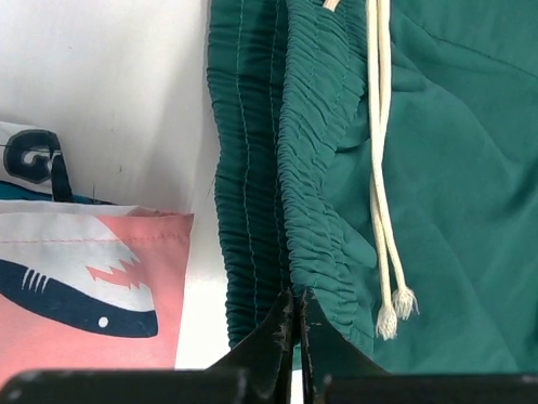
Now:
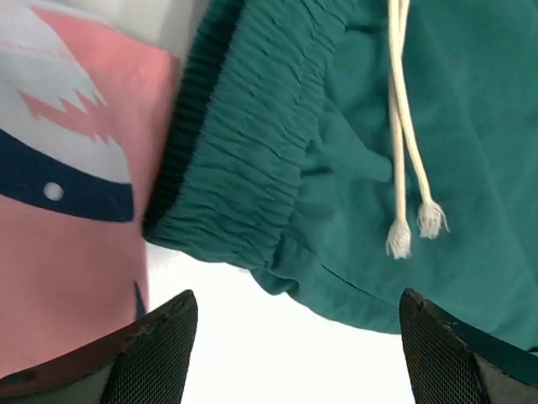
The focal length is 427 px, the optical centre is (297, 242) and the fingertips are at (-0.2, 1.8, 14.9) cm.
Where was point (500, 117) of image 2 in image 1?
[462, 214]
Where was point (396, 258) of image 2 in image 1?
[385, 339]
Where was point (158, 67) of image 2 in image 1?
[177, 228]
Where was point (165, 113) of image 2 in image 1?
[184, 255]
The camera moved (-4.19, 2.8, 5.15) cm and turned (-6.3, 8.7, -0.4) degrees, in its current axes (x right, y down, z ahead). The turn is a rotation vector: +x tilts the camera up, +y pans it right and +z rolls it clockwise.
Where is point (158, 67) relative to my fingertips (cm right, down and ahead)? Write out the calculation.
In image 1: (177, 228)
Lens distortion: small
With the camera's turn undone = (177, 228) rotated by (6.3, -8.7, 0.4) degrees = (102, 177)
Parallax in y = 177 − 67 = 110 px
Pixels from centre = 177 − 242 = -65 px
Depth = (focal length × move down − pixels from centre × move ahead) ÷ parallax = (427 × 2.8 − (-65) × 5.15) ÷ 110 = (1195.6 − (-334.75)) ÷ 110 = 1530.35 ÷ 110 = 13.9 cm
Right of the camera = (x − centre x) × depth ÷ focal length = (158 − 297) × 13.9 ÷ 427 = -4.5 cm
Down from the camera = (y − centre y) × depth ÷ focal length = (67 − 242) × 13.9 ÷ 427 = -5.7 cm
Offset = (right, down, depth) − fingertips = (-4.5, -5.7, 13.9) − (-0.2, 1.8, 14.9) = (-4.3, -7.5, -1.0) cm
Between the fingers? no
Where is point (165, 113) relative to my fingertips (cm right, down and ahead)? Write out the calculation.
In image 1: (184, 255)
Lens distortion: small
With the camera's turn undone = (184, 255) rotated by (6.3, -8.7, 0.4) degrees = (111, 206)
Parallax in y = 206 − 113 = 93 px
Pixels from centre = 206 − 242 = -36 px
Depth = (focal length × move down − pixels from centre × move ahead) ÷ parallax = (427 × 2.8 − (-36) × 5.15) ÷ 93 = (1195.6 − (-185.4)) ÷ 93 = 1381 ÷ 93 = 14.8 cm
Right of the camera = (x − centre x) × depth ÷ focal length = (165 − 297) × 14.8 ÷ 427 = -4.6 cm
Down from the camera = (y − centre y) × depth ÷ focal length = (113 − 242) × 14.8 ÷ 427 = -4.5 cm
Offset = (right, down, depth) − fingertips = (-4.6, -4.5, 14.8) − (-0.2, 1.8, 14.9) = (-4.4, -6.3, -0.1) cm
Between the fingers? no
